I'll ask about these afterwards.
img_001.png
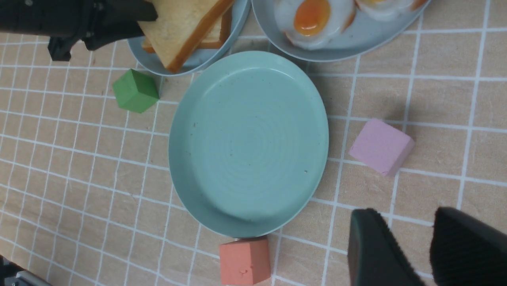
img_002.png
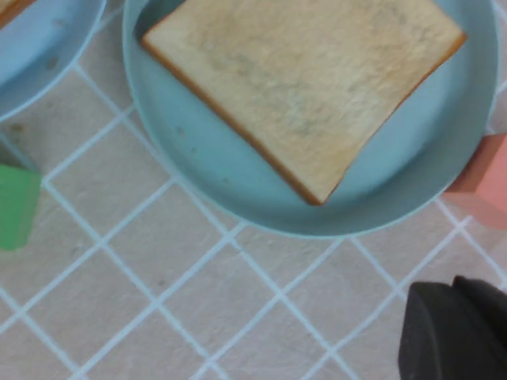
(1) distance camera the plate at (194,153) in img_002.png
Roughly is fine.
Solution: 28 cm
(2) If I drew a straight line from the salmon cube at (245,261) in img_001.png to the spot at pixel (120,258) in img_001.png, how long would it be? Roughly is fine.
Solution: 20 cm
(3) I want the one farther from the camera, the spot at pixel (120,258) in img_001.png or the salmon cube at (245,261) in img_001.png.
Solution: the spot at pixel (120,258) in img_001.png
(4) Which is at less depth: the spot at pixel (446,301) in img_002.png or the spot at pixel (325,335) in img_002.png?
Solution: the spot at pixel (446,301) in img_002.png
